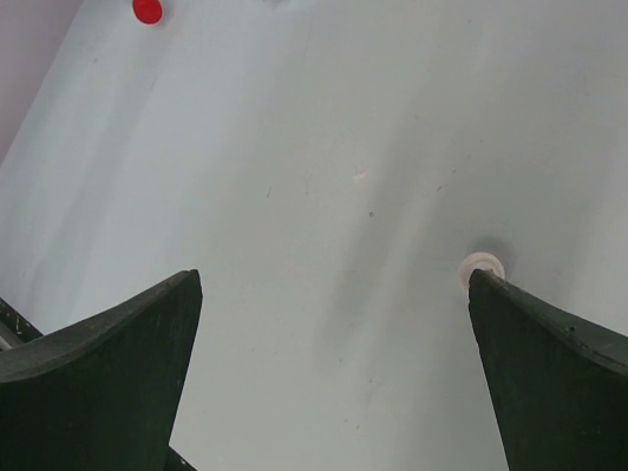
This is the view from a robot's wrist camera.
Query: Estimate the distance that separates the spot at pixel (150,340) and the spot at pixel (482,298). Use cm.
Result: 9.1 centimetres
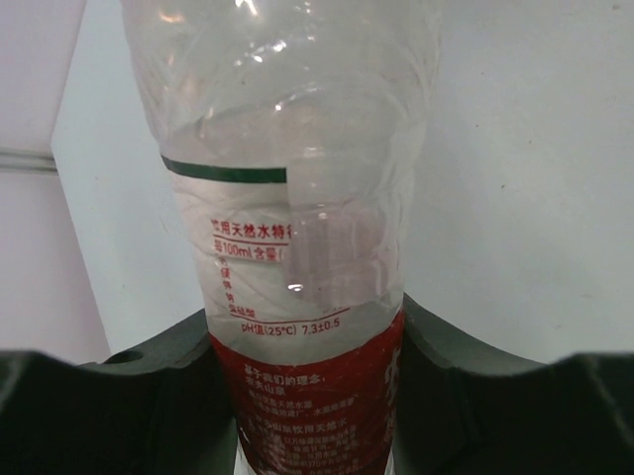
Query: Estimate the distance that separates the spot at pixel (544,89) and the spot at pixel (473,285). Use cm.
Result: 10.0 centimetres
